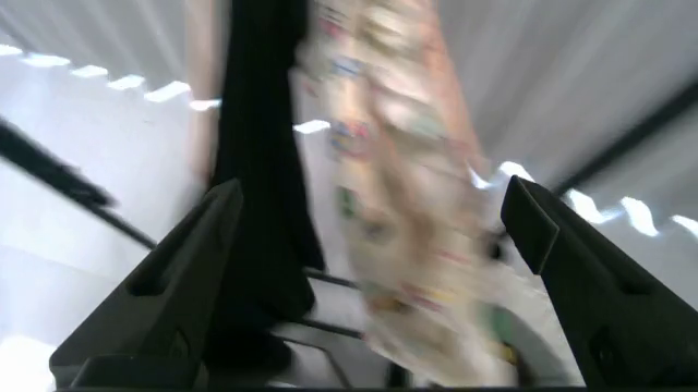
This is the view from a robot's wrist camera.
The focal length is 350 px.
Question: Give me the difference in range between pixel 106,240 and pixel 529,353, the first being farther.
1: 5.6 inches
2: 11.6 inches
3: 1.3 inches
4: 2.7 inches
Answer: 2

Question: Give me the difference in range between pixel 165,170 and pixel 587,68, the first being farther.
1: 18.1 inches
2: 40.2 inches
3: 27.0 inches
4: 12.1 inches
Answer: 1

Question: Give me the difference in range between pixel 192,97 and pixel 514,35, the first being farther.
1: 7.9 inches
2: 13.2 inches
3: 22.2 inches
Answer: 3

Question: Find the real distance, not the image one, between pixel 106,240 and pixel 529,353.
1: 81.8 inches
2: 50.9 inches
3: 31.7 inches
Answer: 2

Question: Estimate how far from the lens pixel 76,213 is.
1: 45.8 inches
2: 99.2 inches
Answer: 1

